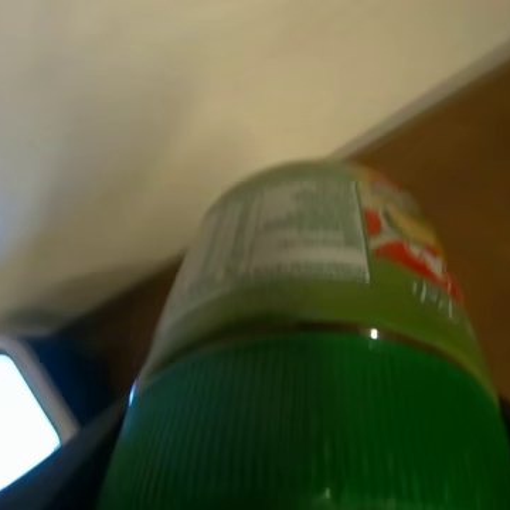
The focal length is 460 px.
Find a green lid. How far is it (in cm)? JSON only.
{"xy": [293, 420], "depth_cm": 5.9}
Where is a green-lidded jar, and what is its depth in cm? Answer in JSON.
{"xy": [316, 401], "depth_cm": 6.1}
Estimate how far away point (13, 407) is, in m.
0.29
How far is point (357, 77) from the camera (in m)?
0.29
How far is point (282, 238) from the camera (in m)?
0.09
